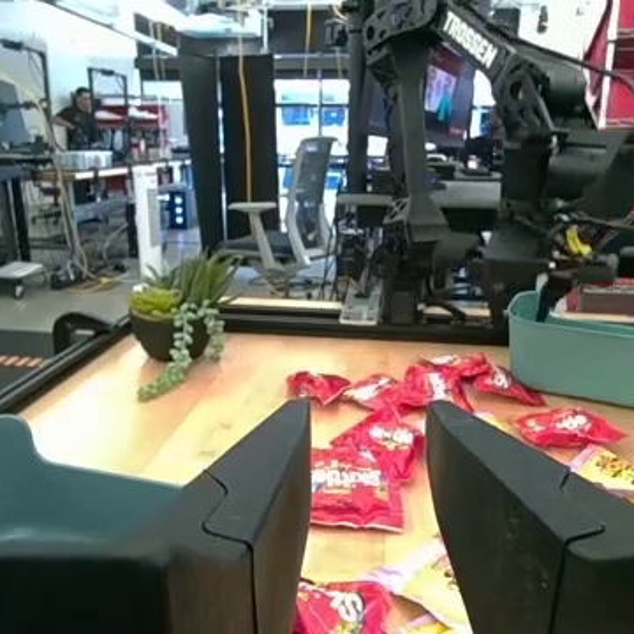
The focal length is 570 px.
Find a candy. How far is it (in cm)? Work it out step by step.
Position in the image: (310, 386)
Edge pixels: (287, 382), (342, 392)
Size in pixels = √((342 − 287)² + (392 − 382)²) = 56 px
Physical size ≈ 5.8 cm
Distance from the camera = focal length × physical size / size in pixels = 570 × 5.8 / 56 = 59.0 cm
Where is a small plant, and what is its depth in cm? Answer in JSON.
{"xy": [180, 296], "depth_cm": 65.9}
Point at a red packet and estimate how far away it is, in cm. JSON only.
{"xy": [356, 499], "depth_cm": 39.0}
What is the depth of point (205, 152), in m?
3.40
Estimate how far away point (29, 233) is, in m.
4.52
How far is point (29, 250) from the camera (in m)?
4.43
